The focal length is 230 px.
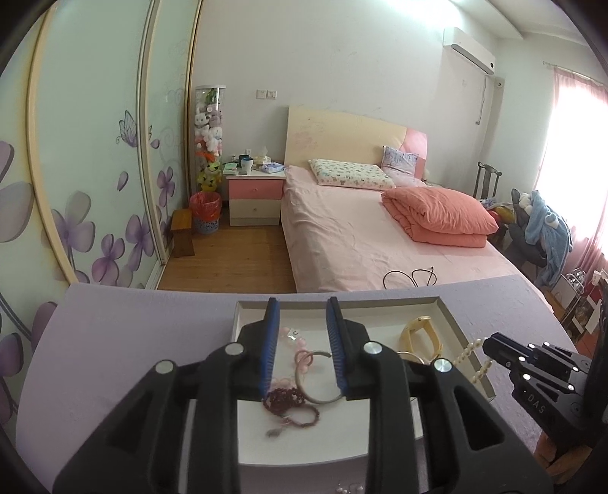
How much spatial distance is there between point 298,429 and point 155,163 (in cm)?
152.3

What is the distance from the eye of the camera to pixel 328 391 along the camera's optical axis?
0.767 ft

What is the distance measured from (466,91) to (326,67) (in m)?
1.788

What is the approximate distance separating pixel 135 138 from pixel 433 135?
272.0 cm

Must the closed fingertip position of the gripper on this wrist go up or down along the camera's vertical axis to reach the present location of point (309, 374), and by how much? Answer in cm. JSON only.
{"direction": "down", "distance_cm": 11.7}

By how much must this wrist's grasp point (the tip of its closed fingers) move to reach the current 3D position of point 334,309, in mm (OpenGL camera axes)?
(15, 7, 26)

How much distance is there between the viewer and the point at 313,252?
1.066 metres

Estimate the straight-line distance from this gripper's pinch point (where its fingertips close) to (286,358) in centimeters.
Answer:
16.9

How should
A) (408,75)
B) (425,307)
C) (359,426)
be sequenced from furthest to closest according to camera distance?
1. (408,75)
2. (425,307)
3. (359,426)

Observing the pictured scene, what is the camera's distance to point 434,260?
1.067m

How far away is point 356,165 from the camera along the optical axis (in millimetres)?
1949

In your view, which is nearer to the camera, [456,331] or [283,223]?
[456,331]

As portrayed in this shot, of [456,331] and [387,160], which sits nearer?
[456,331]

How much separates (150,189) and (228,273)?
0.729 meters

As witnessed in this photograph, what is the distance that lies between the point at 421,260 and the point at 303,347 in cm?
98.0

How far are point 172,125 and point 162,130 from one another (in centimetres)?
20.0

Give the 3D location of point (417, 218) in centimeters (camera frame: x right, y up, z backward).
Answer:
(64.2, 16.8, -118.5)

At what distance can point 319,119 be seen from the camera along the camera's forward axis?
5.982 ft

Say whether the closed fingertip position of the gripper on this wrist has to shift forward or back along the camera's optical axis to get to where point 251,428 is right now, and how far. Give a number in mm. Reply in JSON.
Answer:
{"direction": "forward", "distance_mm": 55}

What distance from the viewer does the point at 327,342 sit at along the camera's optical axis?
0.962 feet

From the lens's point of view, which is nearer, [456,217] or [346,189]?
[456,217]

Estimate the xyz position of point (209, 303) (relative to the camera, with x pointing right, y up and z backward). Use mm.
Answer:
(-141, -83, -326)

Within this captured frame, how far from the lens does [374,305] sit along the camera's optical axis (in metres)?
0.332

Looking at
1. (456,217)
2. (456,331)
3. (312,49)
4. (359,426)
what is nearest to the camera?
(359,426)

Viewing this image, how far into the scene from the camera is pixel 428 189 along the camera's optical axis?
1.347 metres

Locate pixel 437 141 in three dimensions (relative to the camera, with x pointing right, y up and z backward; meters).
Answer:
(1.539, 1.215, -2.141)

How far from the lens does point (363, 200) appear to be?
156.9 cm
